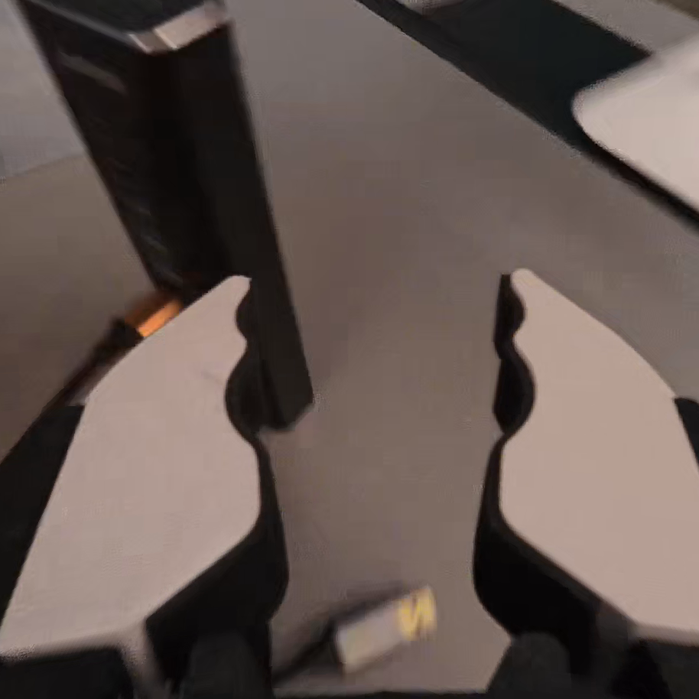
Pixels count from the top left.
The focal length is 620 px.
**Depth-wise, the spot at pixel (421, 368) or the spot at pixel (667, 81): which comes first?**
spot at pixel (421, 368)

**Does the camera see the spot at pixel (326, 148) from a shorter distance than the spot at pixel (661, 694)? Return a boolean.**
false

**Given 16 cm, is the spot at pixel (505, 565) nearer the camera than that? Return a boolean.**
true

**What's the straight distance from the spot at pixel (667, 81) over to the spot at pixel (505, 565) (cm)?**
40.4

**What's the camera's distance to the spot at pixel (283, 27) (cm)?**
44.5

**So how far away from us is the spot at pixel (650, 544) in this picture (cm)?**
7.0

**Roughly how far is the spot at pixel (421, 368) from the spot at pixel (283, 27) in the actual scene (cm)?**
31.4

